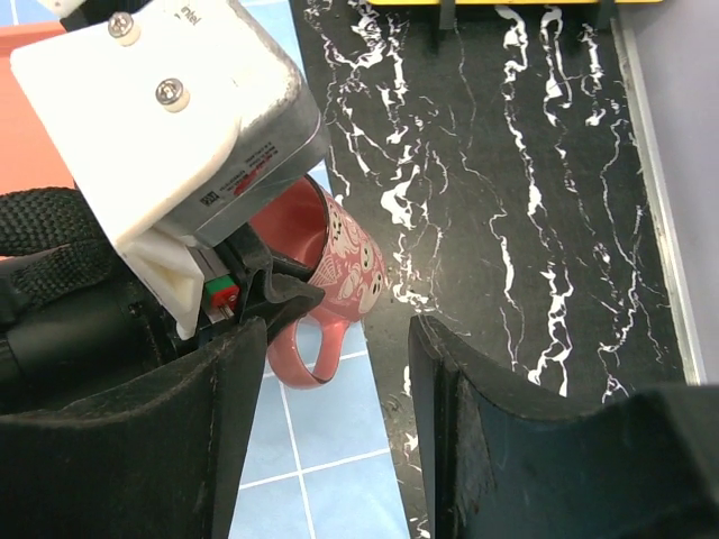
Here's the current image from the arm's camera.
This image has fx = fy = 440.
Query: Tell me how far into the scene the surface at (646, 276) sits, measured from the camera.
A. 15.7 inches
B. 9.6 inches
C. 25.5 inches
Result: A
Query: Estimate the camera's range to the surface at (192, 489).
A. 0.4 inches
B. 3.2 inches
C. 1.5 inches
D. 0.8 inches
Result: B
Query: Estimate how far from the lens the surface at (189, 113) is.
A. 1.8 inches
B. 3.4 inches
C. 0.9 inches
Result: B
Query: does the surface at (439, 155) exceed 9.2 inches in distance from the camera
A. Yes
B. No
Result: A
